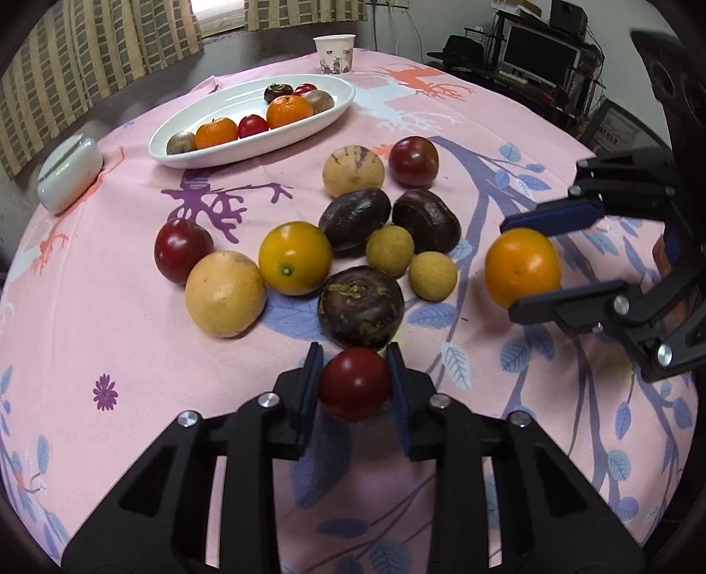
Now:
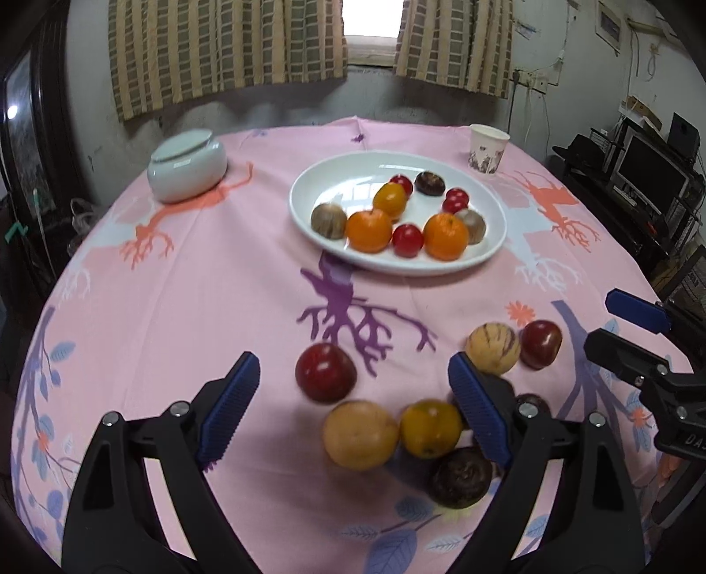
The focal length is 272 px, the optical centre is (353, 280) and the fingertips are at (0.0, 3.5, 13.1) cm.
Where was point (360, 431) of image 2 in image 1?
[209, 274]
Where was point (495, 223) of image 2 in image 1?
[342, 93]
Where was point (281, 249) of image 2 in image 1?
[146, 187]
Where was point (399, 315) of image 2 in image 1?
[253, 186]
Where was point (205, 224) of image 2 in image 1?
[89, 207]
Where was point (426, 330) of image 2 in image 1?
[278, 185]
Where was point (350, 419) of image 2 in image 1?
[199, 269]
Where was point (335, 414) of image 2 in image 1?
[189, 277]
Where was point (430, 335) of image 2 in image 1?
[284, 187]
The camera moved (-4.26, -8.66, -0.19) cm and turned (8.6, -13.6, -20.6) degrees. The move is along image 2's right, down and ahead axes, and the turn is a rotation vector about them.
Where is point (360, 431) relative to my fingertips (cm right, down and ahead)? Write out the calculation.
Same point in image 1: (209, 274)
Lens distortion: too large to triangulate
Depth ≈ 13.5 cm
Right of the camera ≈ 0.4 cm
Down from the camera ≈ 8.4 cm
Offset = (right, down, depth) - fingertips = (0.4, 8.4, 13.5) - (0.0, 3.5, 13.1) = (0.4, 4.9, 0.4) cm
Between the fingers? no
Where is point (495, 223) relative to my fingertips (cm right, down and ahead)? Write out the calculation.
Same point in image 1: (342, 93)
Lens distortion: too large to triangulate
Depth ≈ 28.2 cm
Right of the camera ≈ 16.6 cm
Down from the camera ≈ -6.7 cm
Offset = (right, down, depth) - fingertips = (16.6, -6.7, 28.2) - (0.0, 3.5, 13.1) = (16.6, -10.2, 15.1) cm
Between the fingers? no
